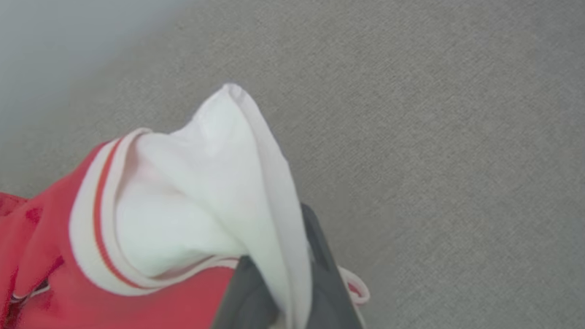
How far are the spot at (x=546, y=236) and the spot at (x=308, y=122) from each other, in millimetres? about 193mm
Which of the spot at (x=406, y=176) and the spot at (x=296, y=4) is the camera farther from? the spot at (x=296, y=4)
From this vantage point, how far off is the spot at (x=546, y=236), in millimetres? about 242mm
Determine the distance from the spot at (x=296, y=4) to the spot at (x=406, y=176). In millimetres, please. about 200mm
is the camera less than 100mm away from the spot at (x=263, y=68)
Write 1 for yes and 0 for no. 0
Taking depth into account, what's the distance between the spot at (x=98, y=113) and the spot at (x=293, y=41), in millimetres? about 190mm
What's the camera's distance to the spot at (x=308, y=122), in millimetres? about 291mm
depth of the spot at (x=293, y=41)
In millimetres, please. about 330mm
